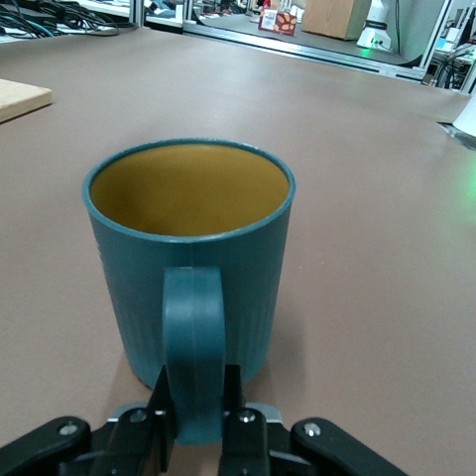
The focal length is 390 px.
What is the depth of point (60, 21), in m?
1.119
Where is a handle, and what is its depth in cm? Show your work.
Position in the image: (194, 341)
Edges: (164, 356), (224, 354)
Span in pixels = sqrt((224 - 164)^2 + (356 - 354)^2) = 60 px
Real span ≈ 1.7 cm
Depth = focal length * real span / span in pixels = 390 * 1.7 / 60 = 11.1 cm
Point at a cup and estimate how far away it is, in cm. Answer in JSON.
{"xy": [189, 213], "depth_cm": 18.4}
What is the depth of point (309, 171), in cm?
44.8
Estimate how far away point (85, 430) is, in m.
0.111
